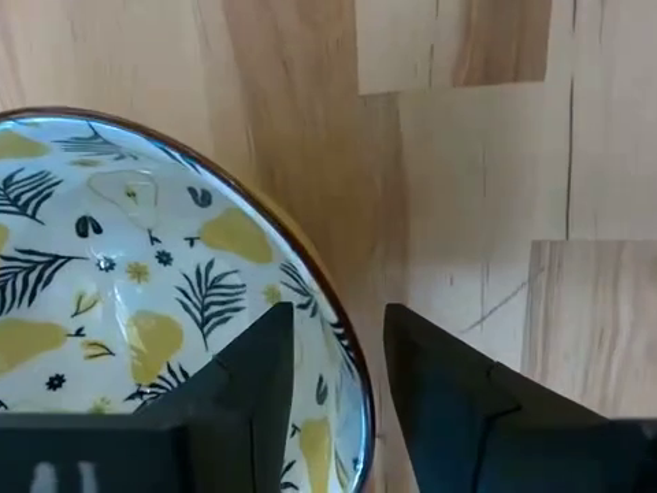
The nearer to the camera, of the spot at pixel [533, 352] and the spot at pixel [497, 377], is the spot at pixel [497, 377].
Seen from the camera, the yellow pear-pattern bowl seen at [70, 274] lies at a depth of 13 cm.
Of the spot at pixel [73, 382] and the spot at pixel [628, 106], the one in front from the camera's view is the spot at pixel [628, 106].
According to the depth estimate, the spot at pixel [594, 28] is 10 cm from the camera.
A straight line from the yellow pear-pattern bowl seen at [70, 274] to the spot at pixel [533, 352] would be 14 cm long.
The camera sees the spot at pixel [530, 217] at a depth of 12 cm.
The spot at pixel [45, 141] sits 10 cm from the camera.
